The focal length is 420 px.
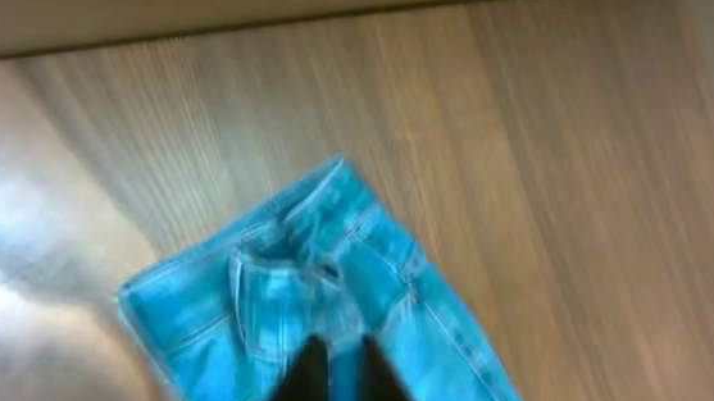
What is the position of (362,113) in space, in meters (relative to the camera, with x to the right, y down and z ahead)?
(0.003, -0.062, 0.299)

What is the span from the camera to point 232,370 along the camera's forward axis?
0.799 ft

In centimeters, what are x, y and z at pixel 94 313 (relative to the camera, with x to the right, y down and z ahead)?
(-14.9, 6.4, 22.8)

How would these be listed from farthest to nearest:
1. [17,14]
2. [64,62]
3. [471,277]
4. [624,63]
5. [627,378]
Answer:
[624,63] > [627,378] > [471,277] > [64,62] > [17,14]

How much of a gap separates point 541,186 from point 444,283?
0.128 metres

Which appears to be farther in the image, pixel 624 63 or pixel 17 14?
pixel 624 63

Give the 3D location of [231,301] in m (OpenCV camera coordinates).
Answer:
(-0.076, 0.061, 0.246)

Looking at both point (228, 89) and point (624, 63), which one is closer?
point (228, 89)

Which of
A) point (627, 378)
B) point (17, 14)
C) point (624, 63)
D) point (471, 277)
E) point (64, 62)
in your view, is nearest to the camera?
point (17, 14)

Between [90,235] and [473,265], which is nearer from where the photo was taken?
[90,235]

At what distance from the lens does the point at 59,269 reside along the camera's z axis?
0.224 meters

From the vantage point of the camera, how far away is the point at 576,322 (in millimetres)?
347

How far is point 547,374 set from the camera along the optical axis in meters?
0.332

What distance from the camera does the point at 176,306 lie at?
0.239 metres

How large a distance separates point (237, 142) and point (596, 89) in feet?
1.065

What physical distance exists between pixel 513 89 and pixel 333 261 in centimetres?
21.3

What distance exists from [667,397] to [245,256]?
39.4 centimetres

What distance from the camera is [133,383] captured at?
0.231 metres

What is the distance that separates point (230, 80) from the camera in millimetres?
269

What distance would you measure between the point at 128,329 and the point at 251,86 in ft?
0.548

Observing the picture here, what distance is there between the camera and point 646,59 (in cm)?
41.4

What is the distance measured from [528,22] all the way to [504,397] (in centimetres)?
30.9

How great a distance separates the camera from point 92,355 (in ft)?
0.739
